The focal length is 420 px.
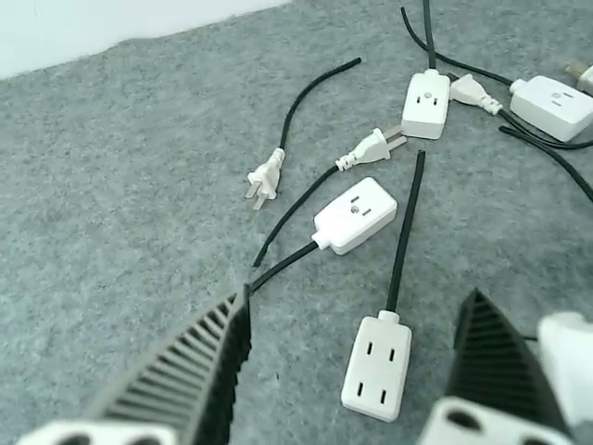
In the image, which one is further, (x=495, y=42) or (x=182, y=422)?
(x=495, y=42)

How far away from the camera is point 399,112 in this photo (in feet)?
1.08

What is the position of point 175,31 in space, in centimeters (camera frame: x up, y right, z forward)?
(19.3, -12.0, 42.0)

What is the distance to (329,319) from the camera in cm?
25.8

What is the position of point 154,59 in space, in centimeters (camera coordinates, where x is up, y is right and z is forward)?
(15.8, -13.5, 40.4)

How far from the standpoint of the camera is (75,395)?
0.26 m

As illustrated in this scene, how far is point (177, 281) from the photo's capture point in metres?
0.28

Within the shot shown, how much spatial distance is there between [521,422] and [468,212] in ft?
0.75

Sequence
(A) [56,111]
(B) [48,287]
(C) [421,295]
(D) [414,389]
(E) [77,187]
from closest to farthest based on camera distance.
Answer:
(D) [414,389] < (C) [421,295] < (B) [48,287] < (E) [77,187] < (A) [56,111]

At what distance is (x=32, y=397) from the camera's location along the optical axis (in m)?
0.26

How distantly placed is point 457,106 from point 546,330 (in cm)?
26.6

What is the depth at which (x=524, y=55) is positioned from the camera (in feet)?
1.12

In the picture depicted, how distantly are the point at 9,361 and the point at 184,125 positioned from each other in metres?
0.21

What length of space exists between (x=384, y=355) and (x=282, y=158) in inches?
6.37

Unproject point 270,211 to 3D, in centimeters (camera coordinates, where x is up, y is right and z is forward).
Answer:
(0.9, -1.8, 30.2)

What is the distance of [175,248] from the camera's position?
0.30m

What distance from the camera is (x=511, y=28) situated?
1.176 ft

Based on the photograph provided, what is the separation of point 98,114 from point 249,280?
0.22 meters

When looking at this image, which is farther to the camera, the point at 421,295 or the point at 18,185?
the point at 18,185

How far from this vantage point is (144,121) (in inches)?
14.36

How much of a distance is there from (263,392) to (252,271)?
0.252 feet

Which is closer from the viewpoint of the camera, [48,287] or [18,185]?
[48,287]

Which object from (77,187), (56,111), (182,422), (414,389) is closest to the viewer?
(182,422)
